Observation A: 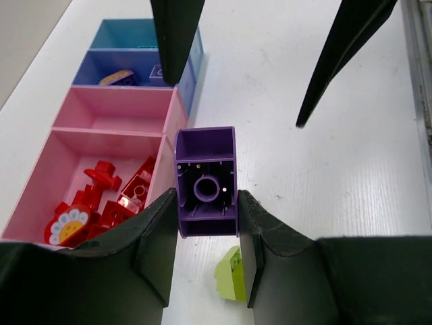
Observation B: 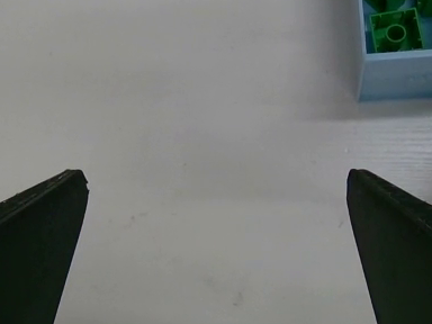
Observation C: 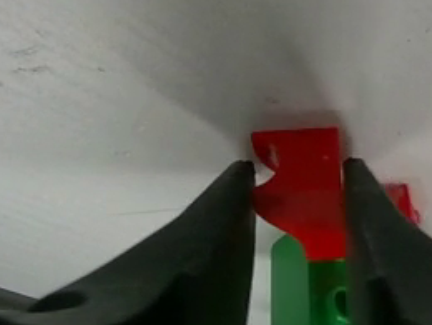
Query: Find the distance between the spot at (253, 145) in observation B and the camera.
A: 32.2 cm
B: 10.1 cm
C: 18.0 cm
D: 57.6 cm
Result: A
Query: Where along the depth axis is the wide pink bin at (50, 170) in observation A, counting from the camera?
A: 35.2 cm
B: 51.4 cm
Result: A
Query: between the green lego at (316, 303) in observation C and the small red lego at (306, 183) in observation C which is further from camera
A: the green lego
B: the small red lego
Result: A
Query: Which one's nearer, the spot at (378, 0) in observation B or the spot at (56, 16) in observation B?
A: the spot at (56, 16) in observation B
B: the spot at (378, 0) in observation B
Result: B
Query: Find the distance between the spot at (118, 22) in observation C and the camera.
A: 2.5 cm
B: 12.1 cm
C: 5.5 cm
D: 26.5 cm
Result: B
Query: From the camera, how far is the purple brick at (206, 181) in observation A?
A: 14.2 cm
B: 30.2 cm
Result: A
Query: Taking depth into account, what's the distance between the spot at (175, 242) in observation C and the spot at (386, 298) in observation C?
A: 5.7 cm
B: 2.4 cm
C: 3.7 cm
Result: C
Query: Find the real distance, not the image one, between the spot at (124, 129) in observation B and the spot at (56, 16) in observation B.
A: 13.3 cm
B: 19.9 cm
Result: A
